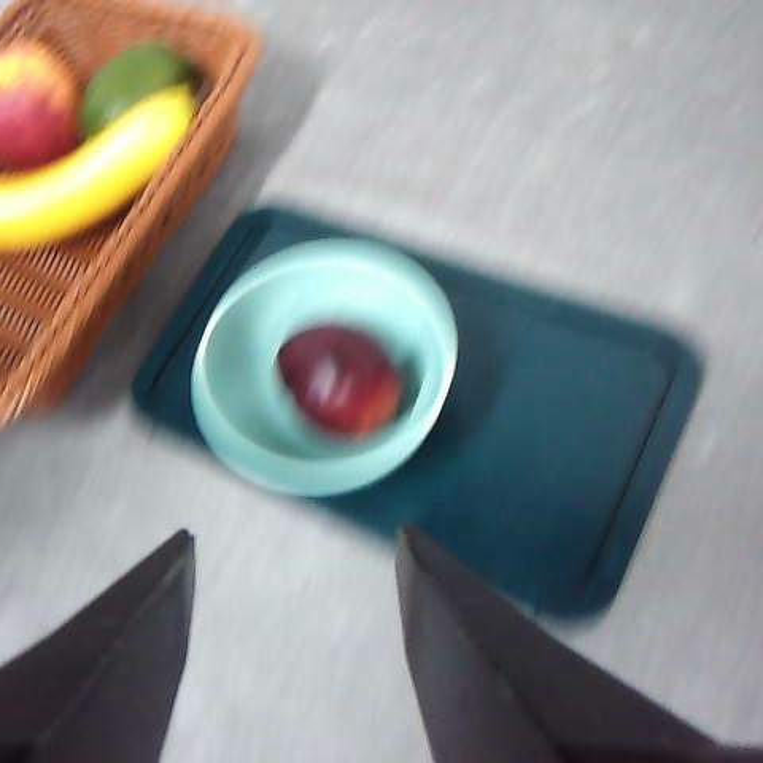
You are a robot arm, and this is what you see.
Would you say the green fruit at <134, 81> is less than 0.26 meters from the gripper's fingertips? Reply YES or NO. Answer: NO
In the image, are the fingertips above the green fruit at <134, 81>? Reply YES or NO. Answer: NO
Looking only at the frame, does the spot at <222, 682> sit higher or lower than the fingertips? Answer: lower
